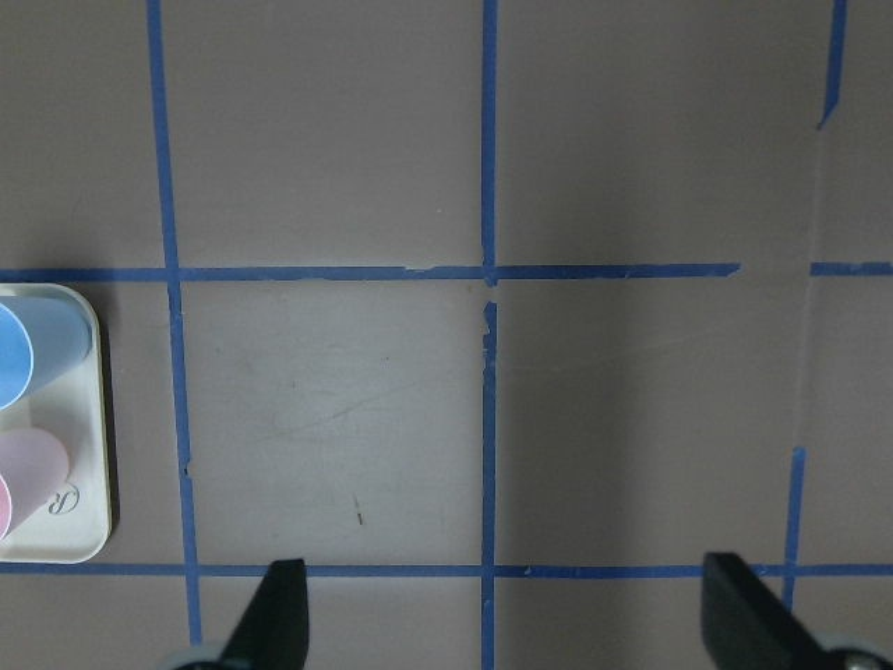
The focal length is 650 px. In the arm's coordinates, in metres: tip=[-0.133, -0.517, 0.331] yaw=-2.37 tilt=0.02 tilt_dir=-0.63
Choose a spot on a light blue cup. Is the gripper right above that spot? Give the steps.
Light blue cup: pixel (45, 331)
Where the gripper would land: (471, 371)
Gap right in the image ≈ -0.288 m
Gap up in the image ≈ 0.043 m
Image right, in the arm's axes = (cos(yaw), sin(yaw)) = (cos(-2.37), sin(-2.37)) = (-0.717, -0.697)
Image up, in the arm's axes = (-sin(yaw), cos(yaw)) = (0.697, -0.717)
Move = gap right × image right + gap up × image up = -0.288 × (-0.717, -0.697) + 0.043 × (0.697, -0.717) = (0.236, 0.170) m
Target = tip + move = (-0.133, -0.517) + (0.236, 0.170) = (0.103, -0.347) m
Distance to move = √(0.236² + 0.170²) = 0.291 m
Lined up (within 0.02 m)? 0.291 ≥ 0.02, so no
